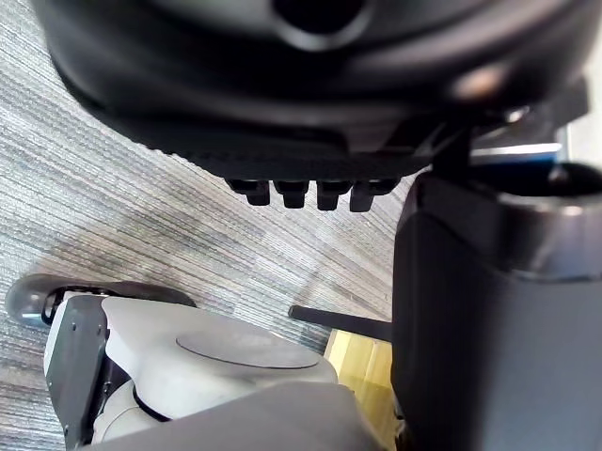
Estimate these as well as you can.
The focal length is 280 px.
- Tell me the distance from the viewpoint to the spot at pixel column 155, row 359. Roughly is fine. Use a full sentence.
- The spot at pixel column 155, row 359 sits 0.12 m from the camera.
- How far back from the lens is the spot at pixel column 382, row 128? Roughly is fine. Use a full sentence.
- From the lens, the spot at pixel column 382, row 128 is about 0.05 m away.
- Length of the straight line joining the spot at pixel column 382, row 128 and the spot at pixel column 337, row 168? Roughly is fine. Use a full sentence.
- The distance from the spot at pixel column 382, row 128 to the spot at pixel column 337, row 168 is 0.02 m.
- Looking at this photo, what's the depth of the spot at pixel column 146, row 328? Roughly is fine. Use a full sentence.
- Looking through the camera, the spot at pixel column 146, row 328 is about 0.14 m away.
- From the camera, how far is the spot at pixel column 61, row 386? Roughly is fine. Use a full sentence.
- The spot at pixel column 61, row 386 lies at roughly 0.18 m from the camera.
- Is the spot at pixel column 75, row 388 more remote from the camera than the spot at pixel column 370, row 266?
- no
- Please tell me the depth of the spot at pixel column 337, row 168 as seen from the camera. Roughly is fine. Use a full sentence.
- In camera coordinates, the spot at pixel column 337, row 168 has a depth of 0.07 m.
